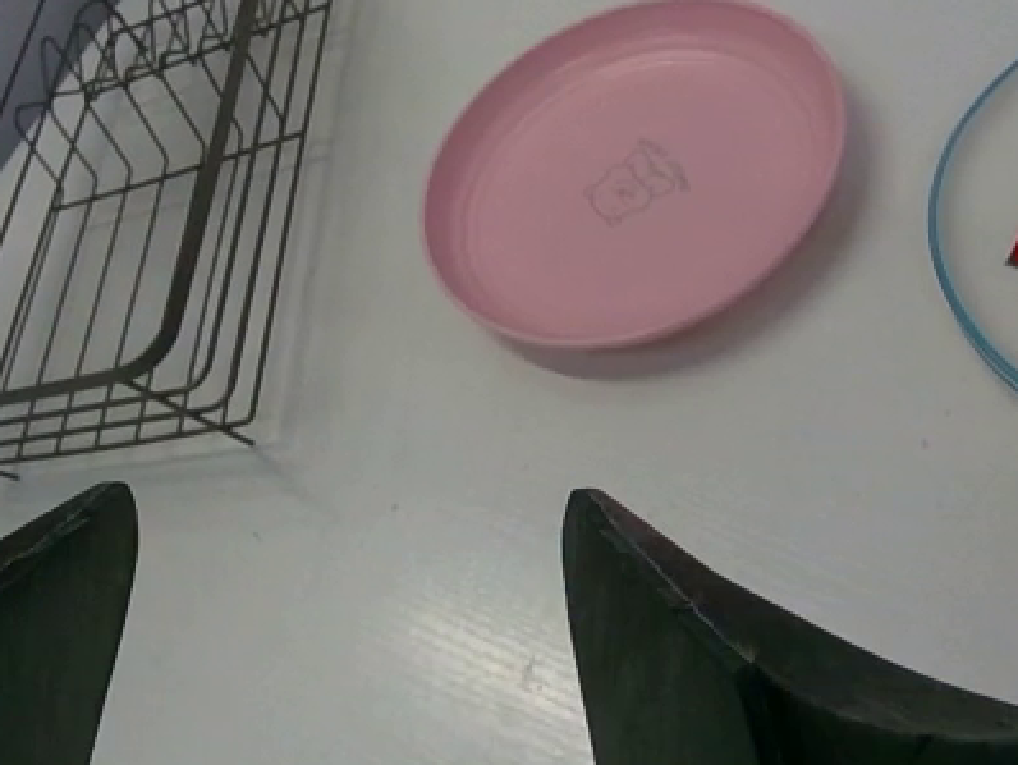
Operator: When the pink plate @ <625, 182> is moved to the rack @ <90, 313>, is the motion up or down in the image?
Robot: Down.
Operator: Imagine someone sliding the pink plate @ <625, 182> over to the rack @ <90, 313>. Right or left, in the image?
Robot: Left.
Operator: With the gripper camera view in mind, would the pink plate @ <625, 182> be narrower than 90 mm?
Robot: No.
